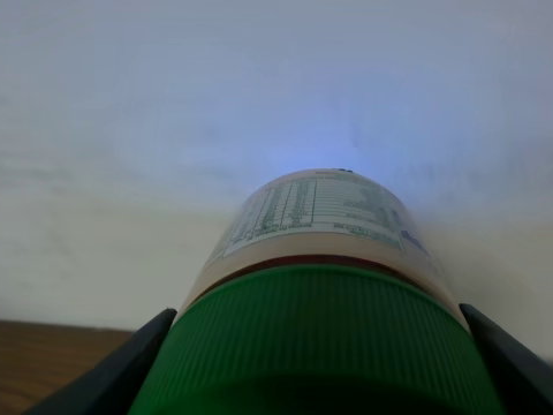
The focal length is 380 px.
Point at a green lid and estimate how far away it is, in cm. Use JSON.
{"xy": [311, 339], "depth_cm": 5.5}
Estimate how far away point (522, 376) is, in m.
0.060
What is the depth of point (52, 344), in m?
0.286
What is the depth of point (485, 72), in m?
0.143
